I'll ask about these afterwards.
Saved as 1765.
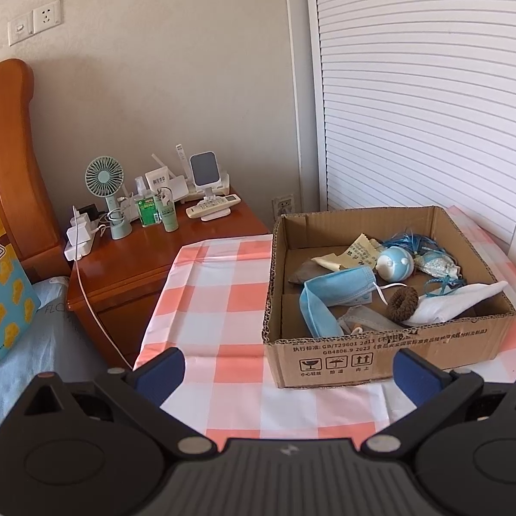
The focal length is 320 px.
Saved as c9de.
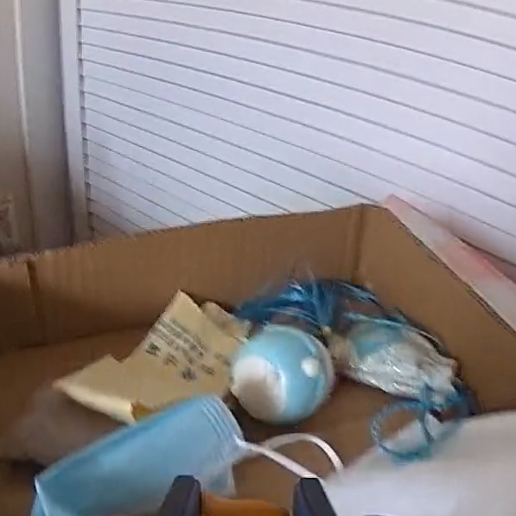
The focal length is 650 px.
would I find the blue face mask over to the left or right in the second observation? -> left
